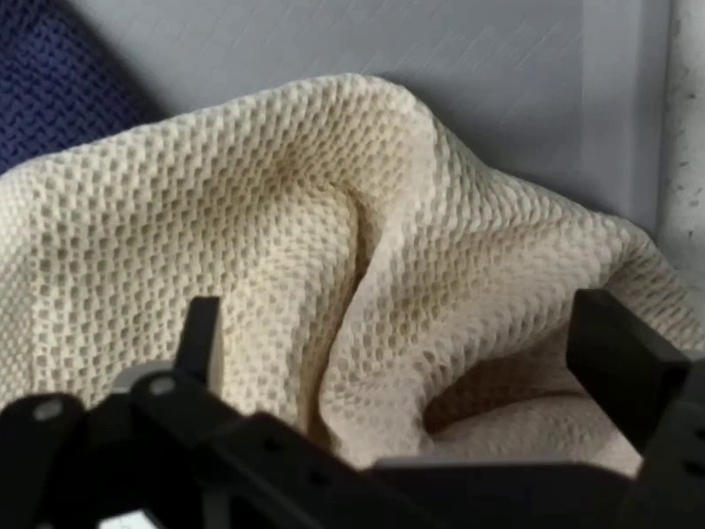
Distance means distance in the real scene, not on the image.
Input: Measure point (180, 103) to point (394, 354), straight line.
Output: 11.6 cm
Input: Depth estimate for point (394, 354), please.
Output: 20.7 cm
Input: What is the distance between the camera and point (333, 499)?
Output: 8.0 cm
